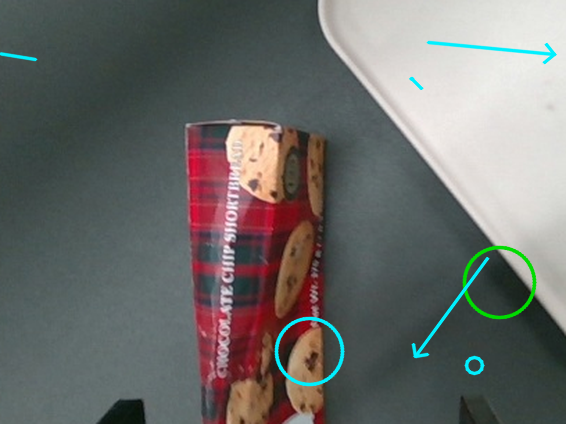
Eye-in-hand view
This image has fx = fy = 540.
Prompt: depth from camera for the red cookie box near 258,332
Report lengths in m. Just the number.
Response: 0.224

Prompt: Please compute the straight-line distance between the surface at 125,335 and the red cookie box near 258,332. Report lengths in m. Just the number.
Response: 0.127

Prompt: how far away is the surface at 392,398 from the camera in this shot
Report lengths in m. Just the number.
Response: 0.289

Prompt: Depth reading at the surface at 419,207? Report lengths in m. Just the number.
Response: 0.283

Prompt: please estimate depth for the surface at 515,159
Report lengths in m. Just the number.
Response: 0.270

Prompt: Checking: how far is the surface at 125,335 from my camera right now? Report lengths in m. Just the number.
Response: 0.320

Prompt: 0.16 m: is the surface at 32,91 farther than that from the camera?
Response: yes

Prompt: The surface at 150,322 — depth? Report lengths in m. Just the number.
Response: 0.317

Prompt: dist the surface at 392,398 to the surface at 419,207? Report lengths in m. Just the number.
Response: 0.107

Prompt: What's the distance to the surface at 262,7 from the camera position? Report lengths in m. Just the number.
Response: 0.299

